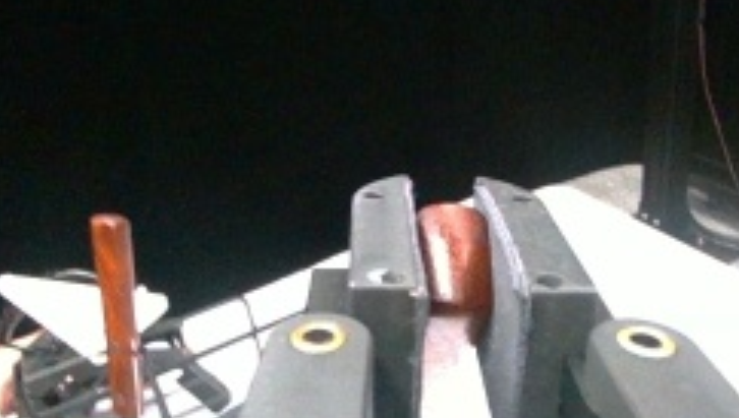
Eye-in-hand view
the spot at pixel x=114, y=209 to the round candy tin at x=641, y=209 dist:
round candy tin not visible
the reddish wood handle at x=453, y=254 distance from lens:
95 mm
